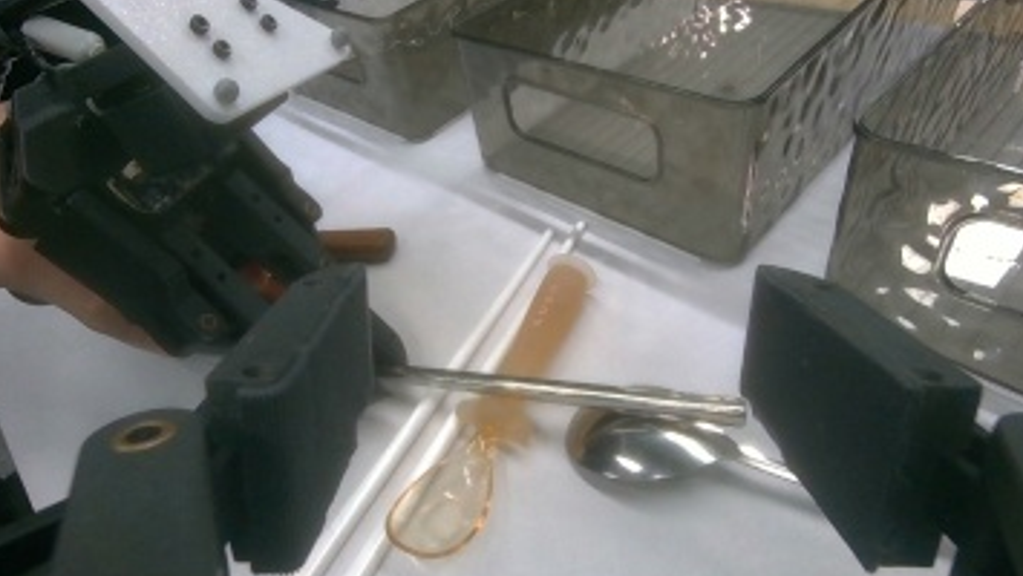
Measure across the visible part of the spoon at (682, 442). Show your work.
Real size ≈ 1.7 cm
Opposite edges: (679, 477), (685, 423)
Size in pixels = √((685 - 679)² + (477 - 423)²) = 54 px
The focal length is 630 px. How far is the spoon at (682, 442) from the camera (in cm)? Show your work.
Depth = focal length × real size / size in pixels = 630 × 1.7 / 54 = 19.8 cm
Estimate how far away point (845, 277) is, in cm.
21.9
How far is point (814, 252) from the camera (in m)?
0.257
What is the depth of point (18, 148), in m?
0.164
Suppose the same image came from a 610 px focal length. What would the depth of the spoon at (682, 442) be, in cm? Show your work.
Depth = focal length × real size / size in pixels = 610 × 1.7 / 54 = 19.2 cm
